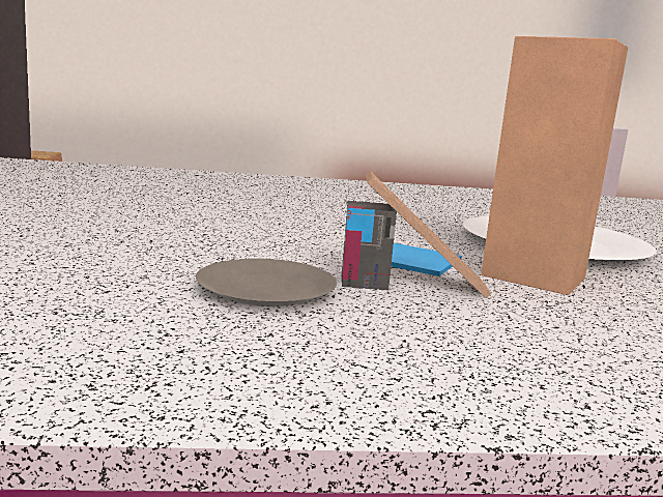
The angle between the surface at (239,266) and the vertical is 60 deg.
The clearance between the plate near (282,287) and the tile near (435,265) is 9.6 cm.
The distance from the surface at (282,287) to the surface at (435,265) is 19.5 cm.
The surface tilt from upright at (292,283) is 90 deg.
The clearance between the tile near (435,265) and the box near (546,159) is 3.6 cm.
